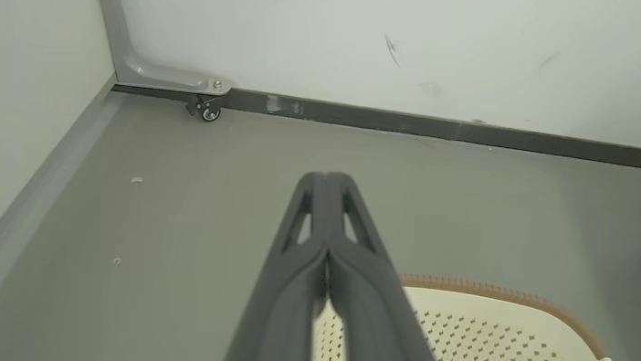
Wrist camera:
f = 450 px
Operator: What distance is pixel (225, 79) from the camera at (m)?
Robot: about 0.861 meters
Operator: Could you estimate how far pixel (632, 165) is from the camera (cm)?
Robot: about 88.1 centimeters
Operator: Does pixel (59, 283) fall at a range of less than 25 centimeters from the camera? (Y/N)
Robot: N
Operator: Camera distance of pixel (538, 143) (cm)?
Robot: about 87.4 centimeters
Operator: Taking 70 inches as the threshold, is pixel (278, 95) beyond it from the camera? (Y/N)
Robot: N
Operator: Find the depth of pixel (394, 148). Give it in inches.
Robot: about 33.7 inches
